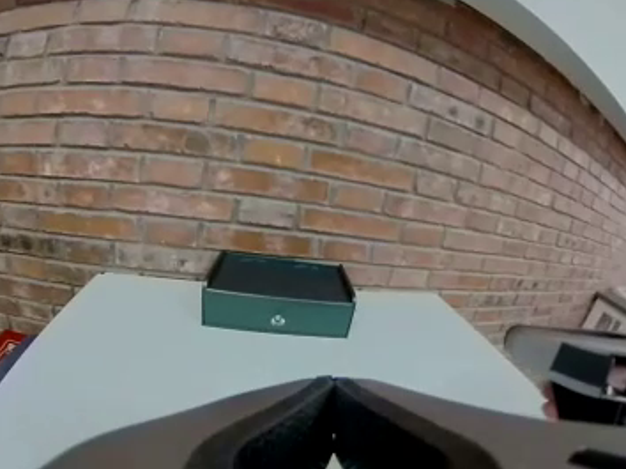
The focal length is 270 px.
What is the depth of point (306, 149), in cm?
48.8
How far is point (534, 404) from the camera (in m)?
0.35
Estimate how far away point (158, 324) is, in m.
0.38
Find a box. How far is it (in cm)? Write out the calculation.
Location: (271, 294)
Opposite edges: (204, 287), (354, 302)
Size in pixels = √((354 - 204)² + (302 - 287)²) = 151 px
Actual size ≈ 23.6 cm
Depth = focal length × actual size / size in pixels = 270 × 23.6 / 151 = 42.2 cm
